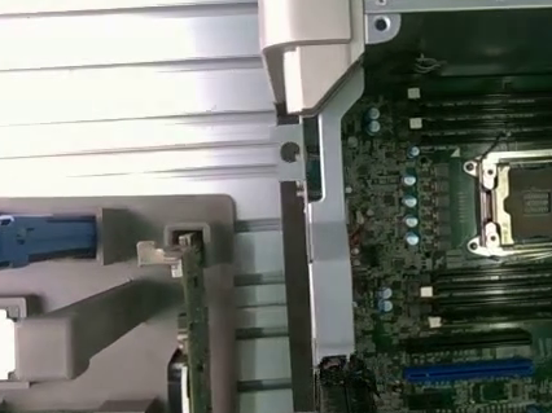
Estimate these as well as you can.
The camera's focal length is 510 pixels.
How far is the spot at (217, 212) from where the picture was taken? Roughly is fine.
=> roughly 38 cm
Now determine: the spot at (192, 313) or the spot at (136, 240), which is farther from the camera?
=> the spot at (136, 240)
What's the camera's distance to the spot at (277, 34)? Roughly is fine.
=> roughly 21 cm
